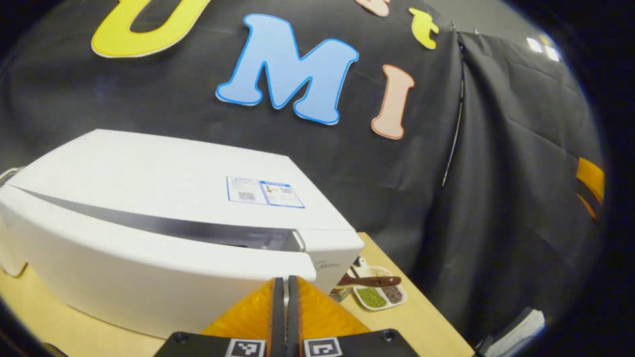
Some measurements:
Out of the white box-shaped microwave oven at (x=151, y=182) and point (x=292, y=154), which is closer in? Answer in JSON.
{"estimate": "white box-shaped microwave oven at (x=151, y=182)"}
